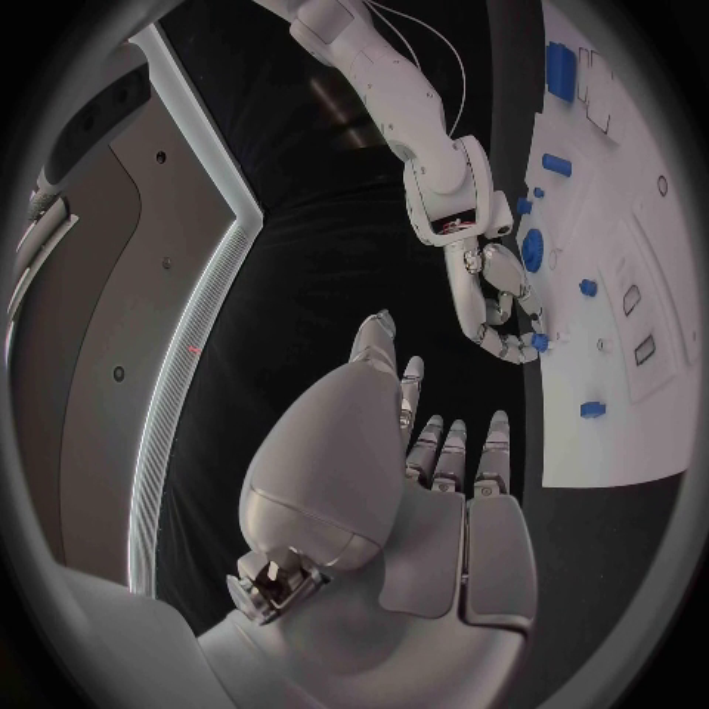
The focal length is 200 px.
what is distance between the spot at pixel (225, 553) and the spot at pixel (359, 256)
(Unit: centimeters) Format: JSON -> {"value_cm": 121.4}
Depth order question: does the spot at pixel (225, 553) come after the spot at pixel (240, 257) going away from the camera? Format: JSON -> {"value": false}
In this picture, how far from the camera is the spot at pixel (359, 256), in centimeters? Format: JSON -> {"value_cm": 83.1}
